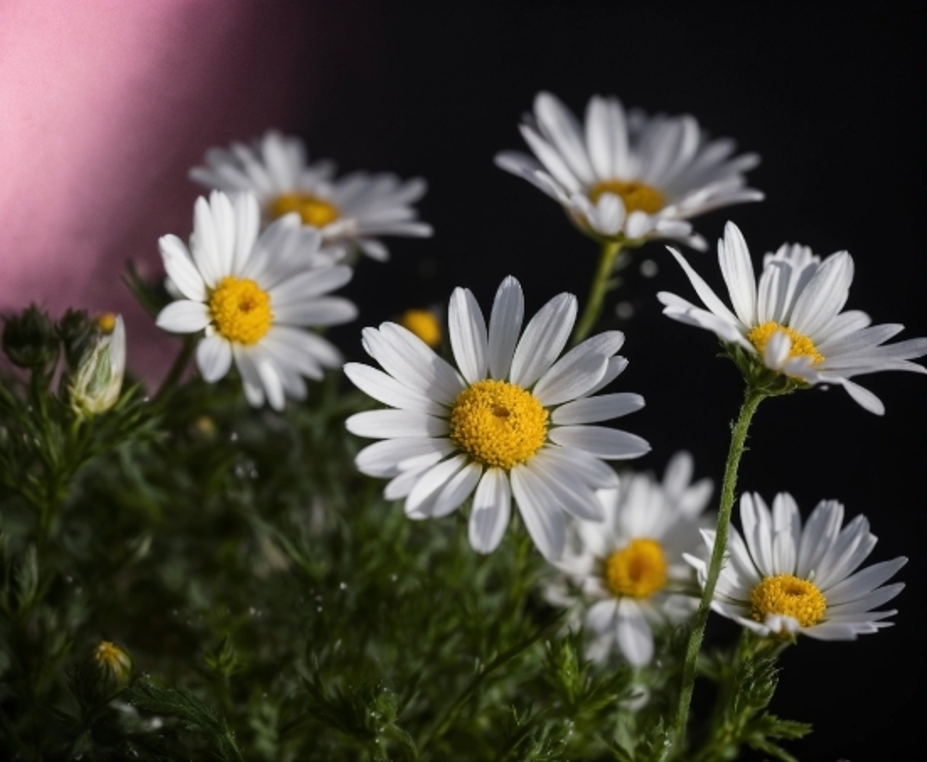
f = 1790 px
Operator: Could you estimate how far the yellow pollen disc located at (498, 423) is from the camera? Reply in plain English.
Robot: The yellow pollen disc located at (498, 423) sits 0.233 m from the camera.
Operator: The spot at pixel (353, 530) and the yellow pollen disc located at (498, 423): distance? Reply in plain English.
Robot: Measured in 3D, the distance from the spot at pixel (353, 530) to the yellow pollen disc located at (498, 423) is 0.059 m.
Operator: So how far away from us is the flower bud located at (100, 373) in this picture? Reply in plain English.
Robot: The flower bud located at (100, 373) lies at roughly 0.242 m from the camera.
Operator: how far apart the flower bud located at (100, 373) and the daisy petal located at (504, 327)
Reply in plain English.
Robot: A straight line from the flower bud located at (100, 373) to the daisy petal located at (504, 327) would be 0.055 m long.
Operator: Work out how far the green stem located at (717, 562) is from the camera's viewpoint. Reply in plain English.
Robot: The distance between the lens and the green stem located at (717, 562) is 0.216 m.
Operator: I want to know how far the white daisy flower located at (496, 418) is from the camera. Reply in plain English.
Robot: The image puts the white daisy flower located at (496, 418) at a depth of 0.233 m.
